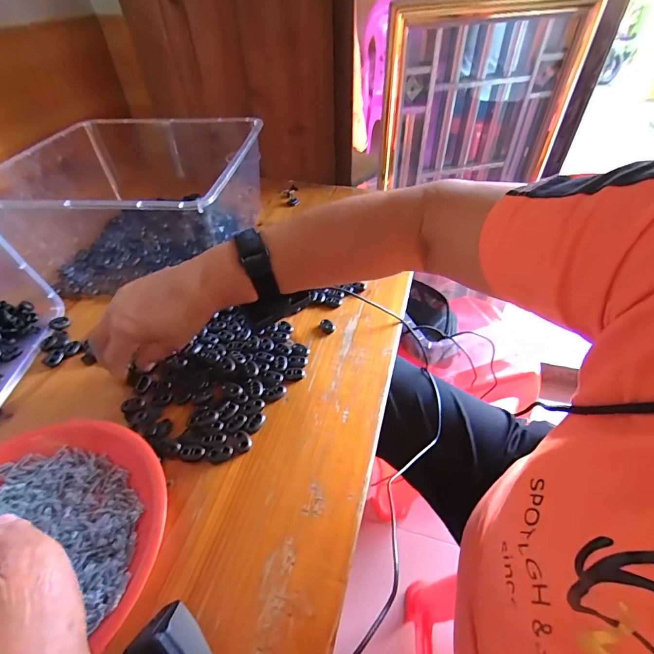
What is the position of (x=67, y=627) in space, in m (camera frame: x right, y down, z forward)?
(-0.124, 0.144, 0.177)

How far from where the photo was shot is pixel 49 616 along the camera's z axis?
0.573ft

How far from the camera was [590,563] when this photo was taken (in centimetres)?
18.5

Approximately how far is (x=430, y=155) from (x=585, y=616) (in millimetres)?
758

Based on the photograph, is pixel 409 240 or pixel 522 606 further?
pixel 409 240

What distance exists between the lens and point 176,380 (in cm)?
39.2

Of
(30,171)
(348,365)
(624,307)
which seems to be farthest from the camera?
(30,171)

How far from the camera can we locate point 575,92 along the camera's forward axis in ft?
2.356

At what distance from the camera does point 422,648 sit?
70.2 centimetres

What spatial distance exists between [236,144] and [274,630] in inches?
32.80

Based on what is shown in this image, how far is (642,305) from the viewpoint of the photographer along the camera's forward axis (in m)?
0.185

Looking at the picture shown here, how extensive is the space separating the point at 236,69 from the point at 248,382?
64.4cm

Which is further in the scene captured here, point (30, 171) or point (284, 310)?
point (30, 171)

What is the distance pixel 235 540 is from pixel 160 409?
15.0cm

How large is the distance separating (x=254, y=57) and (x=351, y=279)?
23.12 inches

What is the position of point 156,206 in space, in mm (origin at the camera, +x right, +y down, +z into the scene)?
(-173, -122, 375)

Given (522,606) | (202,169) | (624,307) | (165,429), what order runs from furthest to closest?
(202,169) → (165,429) → (522,606) → (624,307)

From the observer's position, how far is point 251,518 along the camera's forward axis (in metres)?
0.296

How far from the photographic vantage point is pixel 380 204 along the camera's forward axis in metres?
0.323

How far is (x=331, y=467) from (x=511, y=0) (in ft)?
2.365

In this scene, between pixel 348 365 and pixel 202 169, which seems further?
pixel 202 169

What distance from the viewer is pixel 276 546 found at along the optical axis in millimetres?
282

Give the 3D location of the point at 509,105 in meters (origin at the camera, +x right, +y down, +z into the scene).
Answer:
(0.870, -1.058, 1.769)
